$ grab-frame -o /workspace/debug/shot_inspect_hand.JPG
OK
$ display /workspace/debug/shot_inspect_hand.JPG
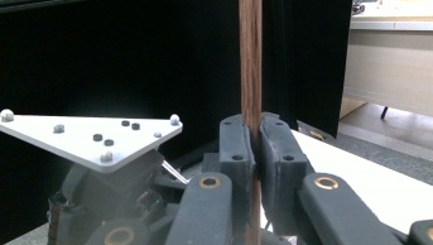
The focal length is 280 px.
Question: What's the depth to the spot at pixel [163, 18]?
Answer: 126.3 cm.

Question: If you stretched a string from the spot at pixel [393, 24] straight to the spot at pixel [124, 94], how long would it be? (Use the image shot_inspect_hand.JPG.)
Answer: 137.1 cm.

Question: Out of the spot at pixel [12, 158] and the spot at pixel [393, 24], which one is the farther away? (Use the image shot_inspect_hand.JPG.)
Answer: The spot at pixel [393, 24].

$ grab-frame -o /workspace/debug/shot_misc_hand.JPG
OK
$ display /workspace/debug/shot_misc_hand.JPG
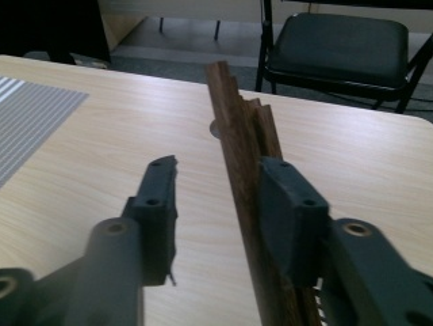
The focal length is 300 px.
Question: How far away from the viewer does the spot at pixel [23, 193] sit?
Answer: 34.6 cm.

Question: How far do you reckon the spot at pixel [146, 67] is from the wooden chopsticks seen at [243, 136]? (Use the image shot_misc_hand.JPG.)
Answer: 178.8 cm.

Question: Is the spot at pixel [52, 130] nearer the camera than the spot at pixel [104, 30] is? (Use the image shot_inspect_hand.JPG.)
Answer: Yes.

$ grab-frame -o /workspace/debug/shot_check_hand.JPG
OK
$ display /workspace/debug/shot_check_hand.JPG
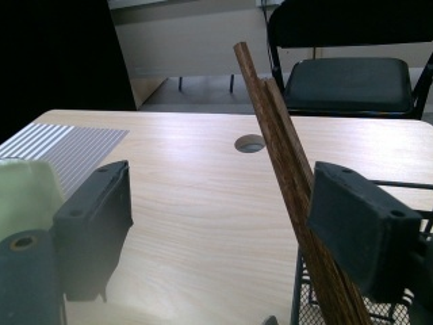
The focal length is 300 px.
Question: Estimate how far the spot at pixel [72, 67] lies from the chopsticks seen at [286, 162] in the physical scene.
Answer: 169.8 cm.

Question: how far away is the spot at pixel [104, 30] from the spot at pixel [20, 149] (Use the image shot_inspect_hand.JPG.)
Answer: 57.3 cm.

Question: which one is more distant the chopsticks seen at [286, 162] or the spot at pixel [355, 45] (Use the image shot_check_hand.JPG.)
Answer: The spot at pixel [355, 45].

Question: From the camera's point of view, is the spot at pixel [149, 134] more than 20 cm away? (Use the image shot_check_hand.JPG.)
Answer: Yes.

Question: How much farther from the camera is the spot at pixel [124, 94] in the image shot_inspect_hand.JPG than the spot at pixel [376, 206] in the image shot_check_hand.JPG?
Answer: 119.1 cm.

